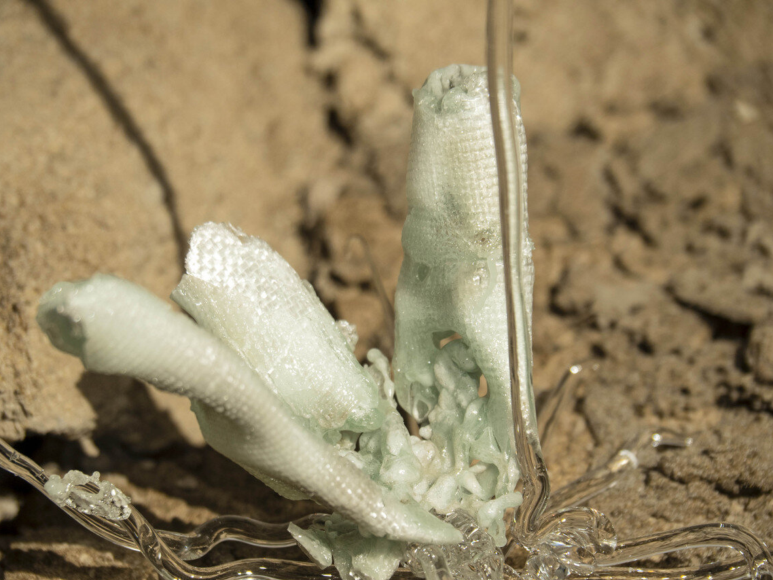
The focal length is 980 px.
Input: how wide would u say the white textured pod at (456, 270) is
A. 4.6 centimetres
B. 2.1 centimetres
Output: B
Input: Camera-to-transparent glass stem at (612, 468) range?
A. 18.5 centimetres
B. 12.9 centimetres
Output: A
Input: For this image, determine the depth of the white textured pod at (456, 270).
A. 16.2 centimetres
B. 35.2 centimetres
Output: A
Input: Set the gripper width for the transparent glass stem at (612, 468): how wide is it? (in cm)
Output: 0.4 centimetres
